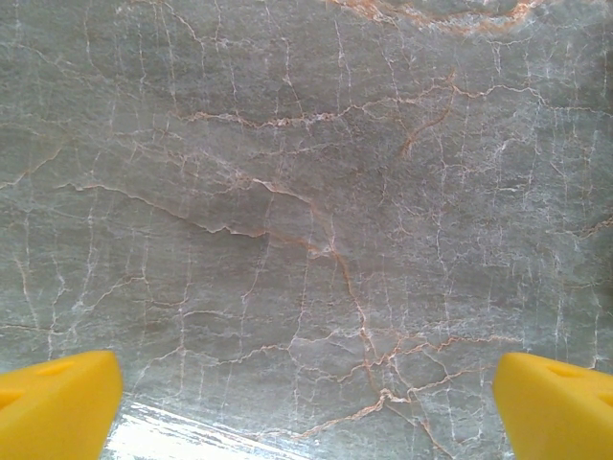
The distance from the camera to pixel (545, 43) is 170 mm.
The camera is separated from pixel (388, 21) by 156 mm.
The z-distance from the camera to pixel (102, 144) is 137 mm.
